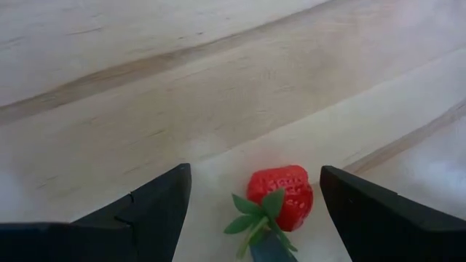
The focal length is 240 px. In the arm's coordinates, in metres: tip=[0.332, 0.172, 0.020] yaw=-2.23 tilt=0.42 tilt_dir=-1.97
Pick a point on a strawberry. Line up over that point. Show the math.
Strawberry: at (280, 196)
Where the gripper would land: (256, 174)
Offset right in the image ≈ 0.006 m
Offset up in the image ≈ -0.006 m
Image right, in the arm's axes = (cos(yaw), sin(yaw)) = (cos(-2.23), sin(-2.23)) = (-0.612, -0.790)
Image up, in the arm's axes = (-sin(yaw), cos(yaw)) = (0.790, -0.612)
Move = offset right × image right + offset up × image up = 0.006 × (-0.612, -0.790) + (-0.006) × (0.790, -0.612) = (-0.008, -0.001) m
Goal = tip + move = (0.332, 0.172) + (-0.008, -0.001) = (0.324, 0.171) m
Length of the move = √((-0.008)² + (-0.001)²) = 0.008 m
Lined up before moving (within 0.02 m)? 0.008 < 0.02, so yes
